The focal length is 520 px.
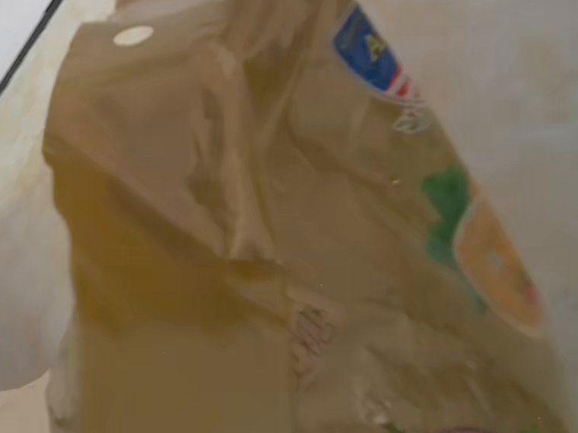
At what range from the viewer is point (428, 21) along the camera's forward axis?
285mm

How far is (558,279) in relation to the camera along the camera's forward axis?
0.251 m

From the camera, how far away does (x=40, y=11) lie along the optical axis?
1.585 feet

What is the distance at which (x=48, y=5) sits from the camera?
1.579ft

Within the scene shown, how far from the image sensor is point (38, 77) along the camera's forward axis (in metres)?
0.447

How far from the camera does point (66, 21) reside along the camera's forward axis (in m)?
0.433

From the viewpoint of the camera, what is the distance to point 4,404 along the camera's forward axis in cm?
33.2

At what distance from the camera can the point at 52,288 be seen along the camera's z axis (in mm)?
403
